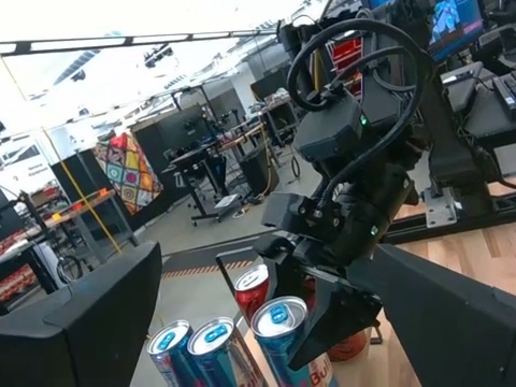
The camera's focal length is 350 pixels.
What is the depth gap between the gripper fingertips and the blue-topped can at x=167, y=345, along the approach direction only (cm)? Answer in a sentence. Ignoring sideways offset, the blue-topped can at x=167, y=345 is ahead of the fingertips along the gripper's axis by 19.7 centimetres.
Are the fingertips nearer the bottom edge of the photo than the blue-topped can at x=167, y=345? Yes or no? No.
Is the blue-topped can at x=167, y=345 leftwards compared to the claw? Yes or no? Yes
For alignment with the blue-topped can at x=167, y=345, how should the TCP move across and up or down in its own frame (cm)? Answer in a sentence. The alignment correction needed for the blue-topped can at x=167, y=345 in the gripper frame is 8.5 centimetres to the left and 22.0 centimetres down.
